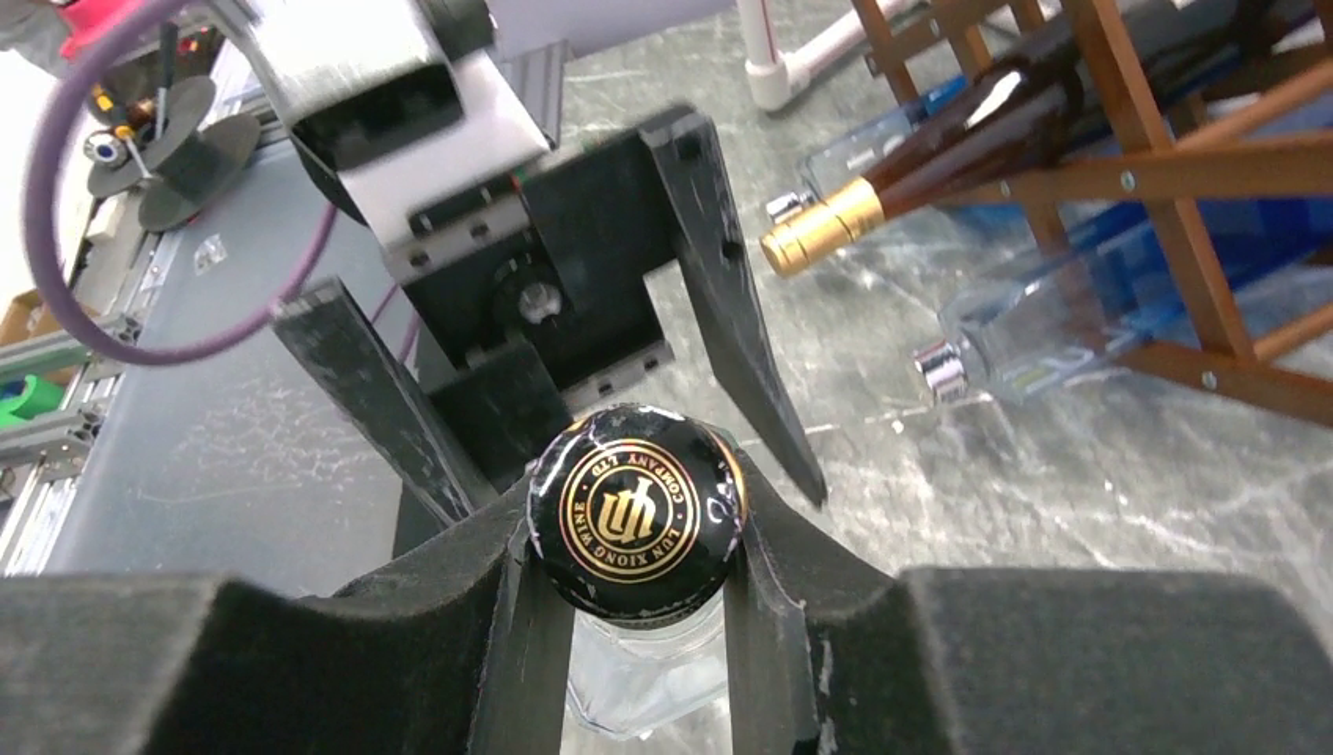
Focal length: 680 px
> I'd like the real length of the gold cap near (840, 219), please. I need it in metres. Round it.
Roughly 0.06 metres.
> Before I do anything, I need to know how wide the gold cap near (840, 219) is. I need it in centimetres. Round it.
Close to 3 centimetres.
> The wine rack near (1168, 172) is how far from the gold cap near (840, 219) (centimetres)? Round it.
Estimated: 14 centimetres.
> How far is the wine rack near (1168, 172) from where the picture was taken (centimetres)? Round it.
The camera is 28 centimetres from the wine rack near (1168, 172).
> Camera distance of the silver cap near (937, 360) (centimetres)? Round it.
37 centimetres or so.
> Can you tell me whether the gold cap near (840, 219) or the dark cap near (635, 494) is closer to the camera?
Pretty sure it's the dark cap.
